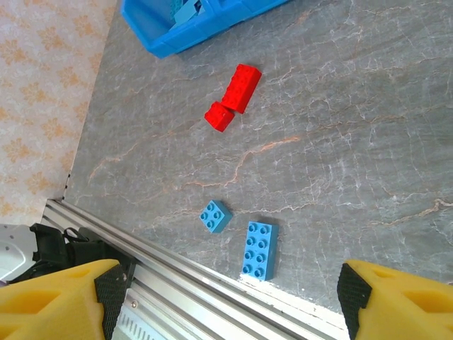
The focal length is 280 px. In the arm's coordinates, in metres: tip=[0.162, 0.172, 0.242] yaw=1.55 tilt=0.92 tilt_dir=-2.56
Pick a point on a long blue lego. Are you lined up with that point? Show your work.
Long blue lego: at (259, 249)
Where the gripper would land if lowered straight down: (370, 251)
Gap right in the picture ≈ -0.114 m
Gap up in the picture ≈ 0.001 m
Picture right, in the arm's axes = (cos(yaw), sin(yaw)) = (cos(1.55), sin(1.55)) = (0.021, 1.000)
Picture up, in the arm's axes = (-sin(yaw), cos(yaw)) = (-1.000, 0.021)
Move = gap right * picture right + gap up * picture up = -0.114 * (0.021, 1.000) + 0.001 * (-1.000, 0.021) = (-0.003, -0.114) m
Target = tip + move = (0.162, 0.172) + (-0.003, -0.114) = (0.159, 0.058) m
Length of the move = sqrt((-0.003)^2 + (-0.114)^2) = 0.114 m
Lined up (within 0.02 m)? 0.114 >= 0.02, so no
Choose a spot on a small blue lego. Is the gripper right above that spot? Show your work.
Small blue lego: at (215, 216)
Where the gripper would land if lowered straight down: (370, 251)
Gap right in the picture ≈ -0.179 m
Gap up in the picture ≈ 0.042 m
Picture right, in the arm's axes = (cos(yaw), sin(yaw)) = (cos(1.55), sin(1.55)) = (0.021, 1.000)
Picture up, in the arm's axes = (-sin(yaw), cos(yaw)) = (-1.000, 0.021)
Move = gap right * picture right + gap up * picture up = -0.179 * (0.021, 1.000) + 0.042 * (-1.000, 0.021) = (-0.046, -0.178) m
Target = tip + move = (0.162, 0.172) + (-0.046, -0.178) = (0.116, -0.006) m
Length of the move = sqrt((-0.046)^2 + (-0.178)^2) = 0.184 m
Lined up (within 0.02 m)? 0.184 >= 0.02, so no
